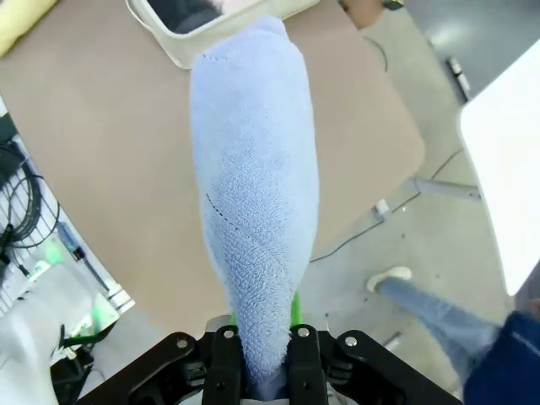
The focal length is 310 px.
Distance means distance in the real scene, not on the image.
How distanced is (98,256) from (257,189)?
43.4cm

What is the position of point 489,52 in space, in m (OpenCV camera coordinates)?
(1.568, -1.113, 1.579)

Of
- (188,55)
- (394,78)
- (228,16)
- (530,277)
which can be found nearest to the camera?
(228,16)

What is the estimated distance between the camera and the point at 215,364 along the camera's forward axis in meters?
0.087

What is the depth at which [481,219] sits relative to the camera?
1.772 metres

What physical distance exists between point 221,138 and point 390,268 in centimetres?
172.2

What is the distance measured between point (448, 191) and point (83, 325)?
1.084m

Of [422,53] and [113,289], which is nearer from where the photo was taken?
[113,289]

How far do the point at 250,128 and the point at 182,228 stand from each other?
1.197ft

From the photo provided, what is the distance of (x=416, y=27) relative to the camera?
143.7cm

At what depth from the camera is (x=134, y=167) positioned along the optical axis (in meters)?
0.440

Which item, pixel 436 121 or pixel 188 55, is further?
pixel 436 121

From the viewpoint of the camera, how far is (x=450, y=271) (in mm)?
1775

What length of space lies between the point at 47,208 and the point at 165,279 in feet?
1.107

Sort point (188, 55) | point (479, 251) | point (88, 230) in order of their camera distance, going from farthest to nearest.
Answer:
point (479, 251) > point (88, 230) > point (188, 55)

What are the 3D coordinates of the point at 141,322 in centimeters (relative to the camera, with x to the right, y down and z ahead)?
(-64.5, 57.1, 136.6)

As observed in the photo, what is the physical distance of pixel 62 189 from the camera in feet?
1.368

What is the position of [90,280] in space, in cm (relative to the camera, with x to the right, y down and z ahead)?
(-38.9, 15.6, 57.2)

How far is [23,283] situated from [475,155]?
1.062 meters

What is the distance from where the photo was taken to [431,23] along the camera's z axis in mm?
1455

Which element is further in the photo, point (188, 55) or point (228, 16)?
point (188, 55)

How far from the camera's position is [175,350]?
9.3cm

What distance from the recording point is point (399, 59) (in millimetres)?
1440
